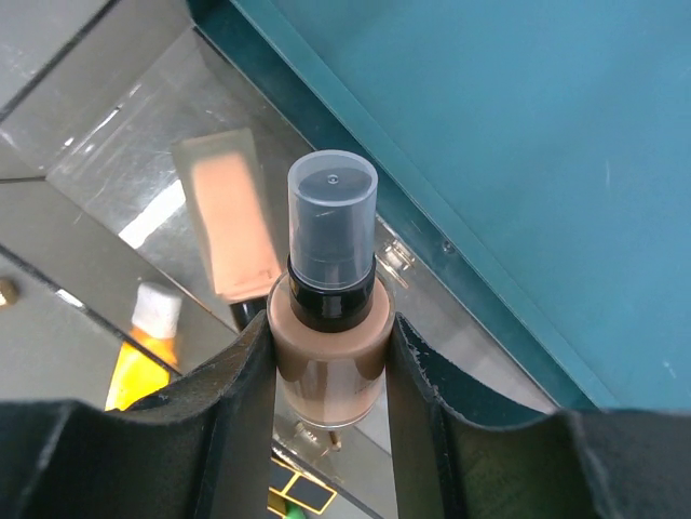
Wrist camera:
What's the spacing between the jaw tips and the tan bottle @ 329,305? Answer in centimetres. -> 4.0
